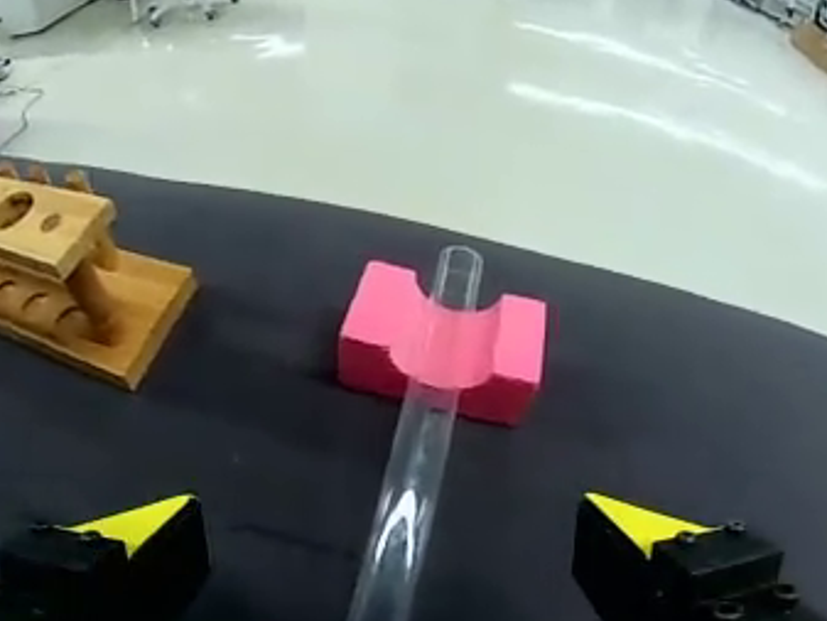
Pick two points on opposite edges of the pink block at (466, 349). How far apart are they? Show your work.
Actual size ≈ 7.9 cm
Edge pixels: (343, 319), (541, 368)
Size in pixels = √((541 - 343)² + (368 - 319)²) = 204 px
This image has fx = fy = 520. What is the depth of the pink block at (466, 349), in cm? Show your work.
Distance from the camera = focal length × actual size / size in pixels = 520 × 7.9 / 204 = 20.1 cm
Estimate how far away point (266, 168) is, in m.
1.618
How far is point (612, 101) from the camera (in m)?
2.189
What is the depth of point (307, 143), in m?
1.717
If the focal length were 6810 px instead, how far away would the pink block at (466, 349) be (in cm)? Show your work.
Distance from the camera = focal length × actual size / size in pixels = 6810 × 7.9 / 204 = 263.7 cm
